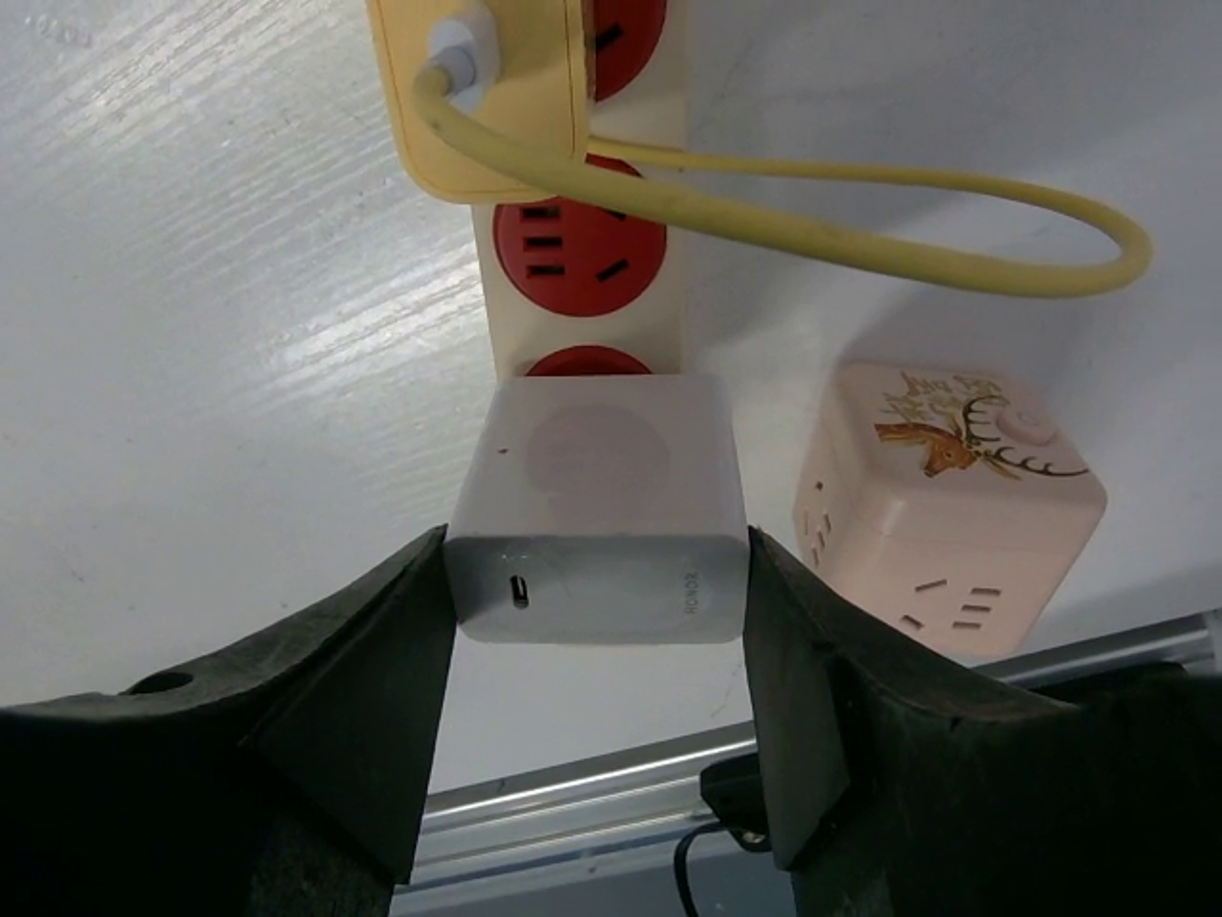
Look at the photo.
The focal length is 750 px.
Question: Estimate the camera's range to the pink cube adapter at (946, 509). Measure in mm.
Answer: Approximately 168 mm.

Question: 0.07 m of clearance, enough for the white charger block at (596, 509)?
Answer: Yes.

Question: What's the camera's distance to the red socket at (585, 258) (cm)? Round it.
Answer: 16 cm from the camera.

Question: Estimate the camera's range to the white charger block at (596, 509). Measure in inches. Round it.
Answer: Somewhere near 5 in.

